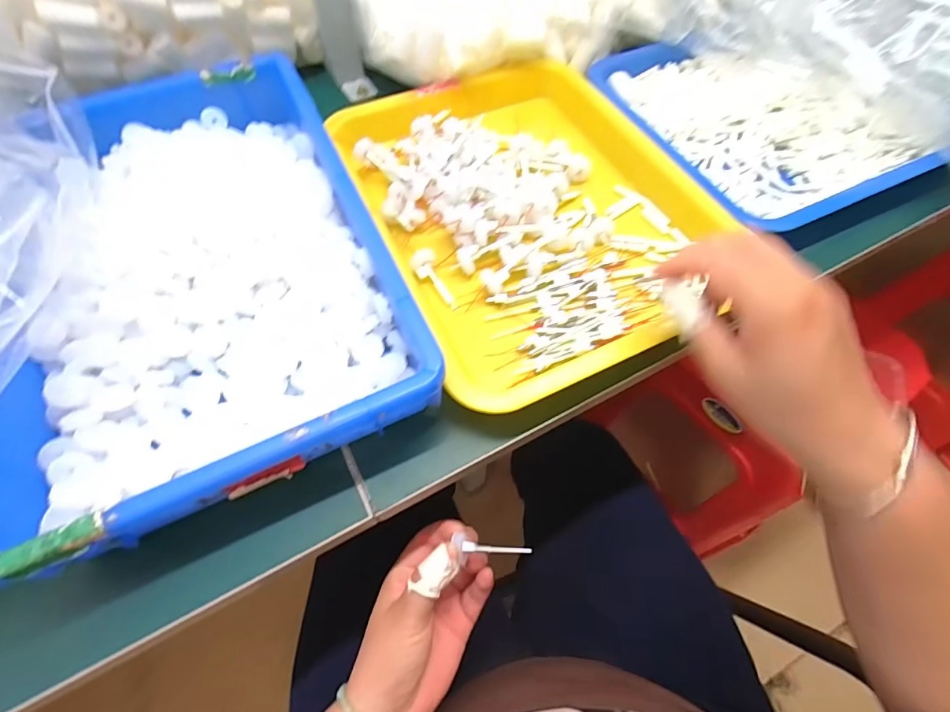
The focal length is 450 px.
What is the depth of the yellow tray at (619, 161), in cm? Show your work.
Endpoints: (476, 75), (611, 367)
Actual size ~ 26.9 cm
Apparent size = sqrt((611 - 476)**2 + (367 - 75)**2) = 322 px
Distance = focal length * actual size / apparent size = 450 * 26.9 / 322 = 37.6 cm
